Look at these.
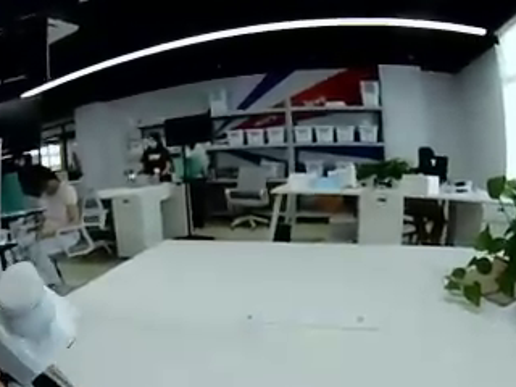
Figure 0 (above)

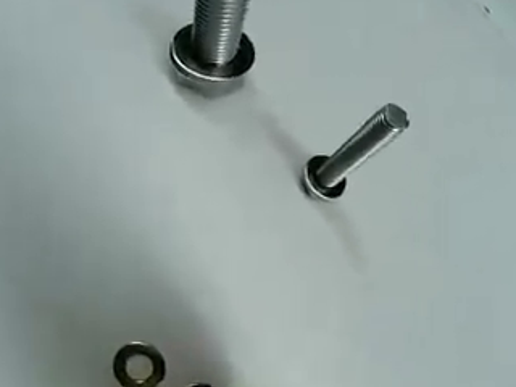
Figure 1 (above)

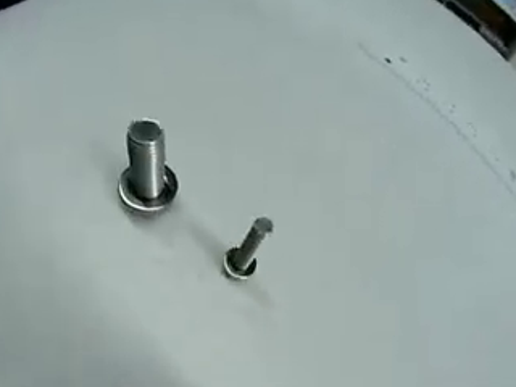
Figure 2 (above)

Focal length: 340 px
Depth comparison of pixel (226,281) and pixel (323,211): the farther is pixel (323,211).
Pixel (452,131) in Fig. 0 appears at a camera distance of 518.1 cm.
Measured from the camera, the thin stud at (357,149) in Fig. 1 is 11.5 cm away.
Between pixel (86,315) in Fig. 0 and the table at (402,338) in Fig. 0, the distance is 65.9 cm.
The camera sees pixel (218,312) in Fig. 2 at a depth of 18.6 cm.
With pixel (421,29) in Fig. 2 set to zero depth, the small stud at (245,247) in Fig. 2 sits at -36.5 cm.
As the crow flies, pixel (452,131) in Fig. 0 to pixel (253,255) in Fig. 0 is 550.2 cm.
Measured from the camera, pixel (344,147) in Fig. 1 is 12.3 cm away.
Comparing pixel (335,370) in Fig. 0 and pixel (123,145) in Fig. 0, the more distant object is pixel (123,145) in Fig. 0.
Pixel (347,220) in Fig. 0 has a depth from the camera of 465.3 cm.
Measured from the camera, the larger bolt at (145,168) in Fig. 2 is 17.1 cm away.
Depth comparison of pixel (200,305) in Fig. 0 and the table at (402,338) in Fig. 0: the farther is pixel (200,305) in Fig. 0.
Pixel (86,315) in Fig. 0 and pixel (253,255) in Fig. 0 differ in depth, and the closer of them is pixel (86,315) in Fig. 0.
